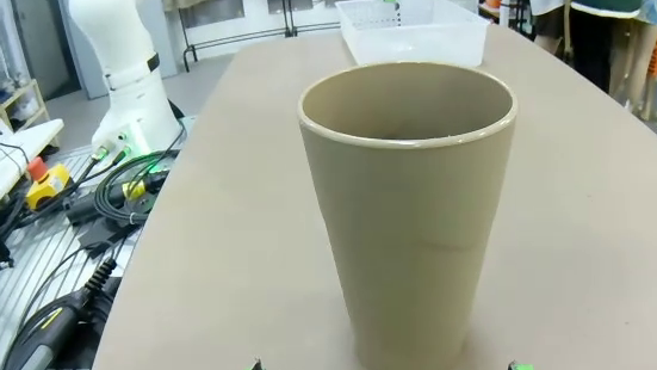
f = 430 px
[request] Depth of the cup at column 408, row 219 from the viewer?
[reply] approximately 5.9 in
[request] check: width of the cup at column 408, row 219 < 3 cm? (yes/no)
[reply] no
